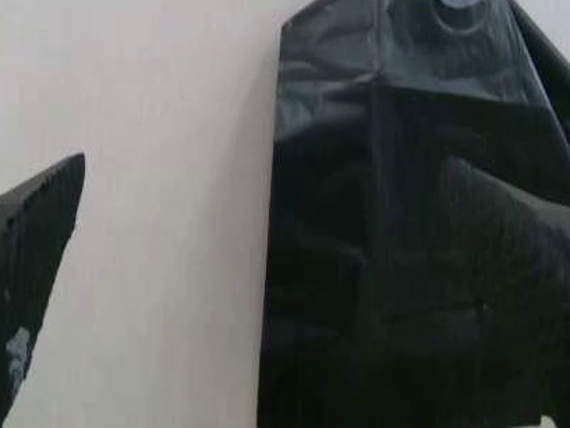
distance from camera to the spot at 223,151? 440 millimeters
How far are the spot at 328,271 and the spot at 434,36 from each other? 178 millimeters
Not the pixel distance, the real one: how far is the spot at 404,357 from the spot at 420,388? 30 millimeters
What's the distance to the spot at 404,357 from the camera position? 429 millimeters
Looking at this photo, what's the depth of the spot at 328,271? 397 millimeters
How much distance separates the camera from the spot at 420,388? 441 millimeters
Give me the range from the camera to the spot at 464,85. 415 millimeters
